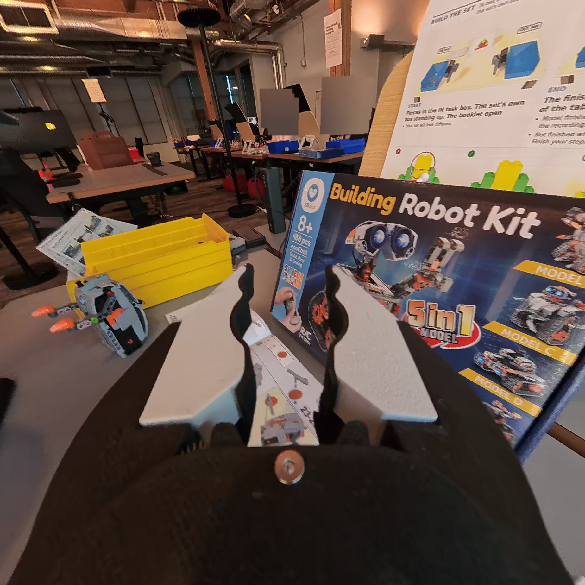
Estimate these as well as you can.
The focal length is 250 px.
Prompt: closer to camera: the silver screw located at x=289, y=468 or pixel x=5, y=12?
Response: the silver screw located at x=289, y=468

Prompt: Is pixel x=559, y=540 further away from the camera than pixel x=220, y=330? (yes/no)
Response: yes

Prompt: Checking: how far is pixel x=139, y=19 from my camera right now? Roughly is fine.
Response: 4718 mm

Prompt: I'm trying to figure out if pixel x=318, y=190 or pixel x=390, y=350 is closer to the camera. Which?
Response: pixel x=390, y=350

